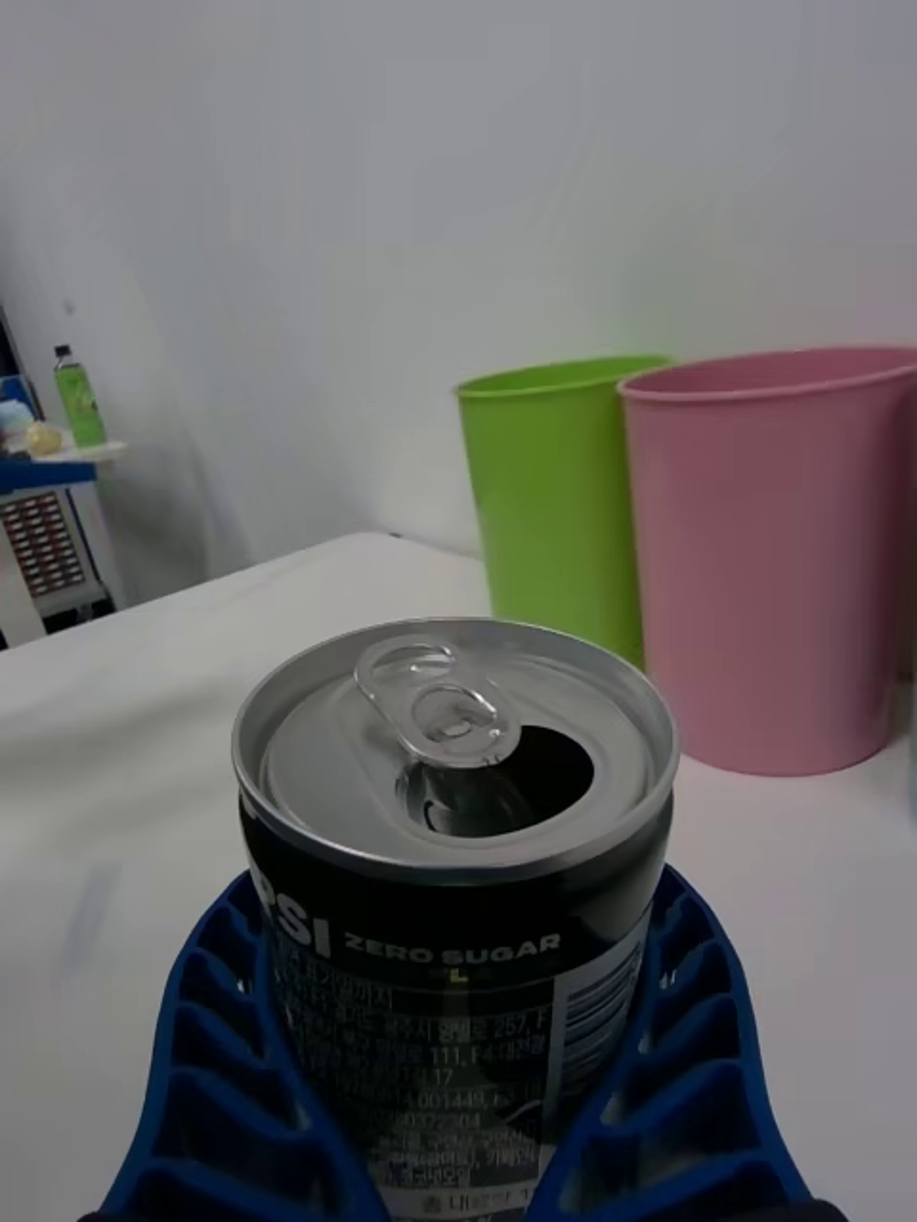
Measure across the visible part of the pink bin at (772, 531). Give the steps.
True span ≈ 26.5 cm
Edges: (768, 354), (768, 774)
Span in the image = 774 − 354 = 420 px
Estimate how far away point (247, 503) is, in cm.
143.3
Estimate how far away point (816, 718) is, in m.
0.41
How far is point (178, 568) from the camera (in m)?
2.01
